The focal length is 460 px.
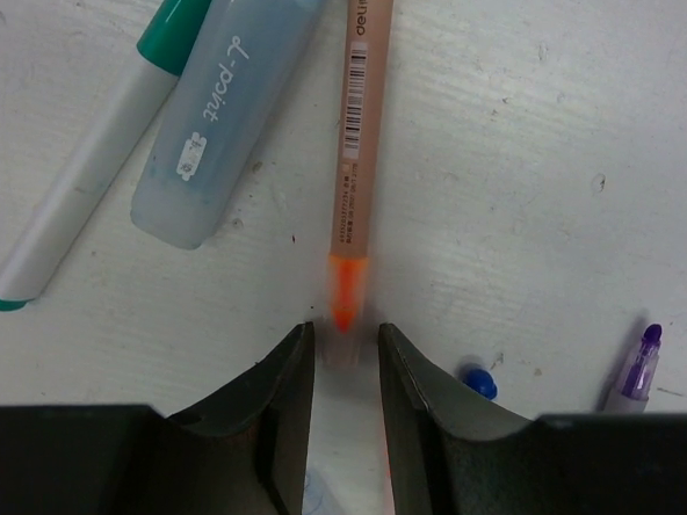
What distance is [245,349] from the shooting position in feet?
0.51

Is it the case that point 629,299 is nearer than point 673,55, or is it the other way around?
point 673,55

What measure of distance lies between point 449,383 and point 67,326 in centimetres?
12.9

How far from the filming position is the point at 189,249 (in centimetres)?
13.5

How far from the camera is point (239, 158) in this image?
123mm

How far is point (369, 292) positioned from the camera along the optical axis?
0.479ft

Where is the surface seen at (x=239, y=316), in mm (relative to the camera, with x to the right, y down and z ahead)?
(-34, 19, 150)

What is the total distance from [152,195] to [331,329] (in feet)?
0.22

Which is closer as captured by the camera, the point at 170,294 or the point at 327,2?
the point at 327,2

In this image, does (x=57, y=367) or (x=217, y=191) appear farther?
(x=57, y=367)

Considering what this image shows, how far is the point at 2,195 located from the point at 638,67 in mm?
188

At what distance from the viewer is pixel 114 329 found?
153mm

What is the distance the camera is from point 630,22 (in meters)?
0.12

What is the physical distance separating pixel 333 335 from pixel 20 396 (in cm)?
11.7

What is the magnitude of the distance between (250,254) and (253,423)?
3.05 inches

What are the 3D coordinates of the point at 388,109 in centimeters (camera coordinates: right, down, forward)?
(1.2, -4.1, 12.7)

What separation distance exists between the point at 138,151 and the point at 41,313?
0.07 metres

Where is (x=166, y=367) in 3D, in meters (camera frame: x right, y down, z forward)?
(-0.061, 0.038, 0.158)

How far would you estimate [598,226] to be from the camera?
137 mm

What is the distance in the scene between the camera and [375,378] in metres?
0.16

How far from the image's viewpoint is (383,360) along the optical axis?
0.447 ft
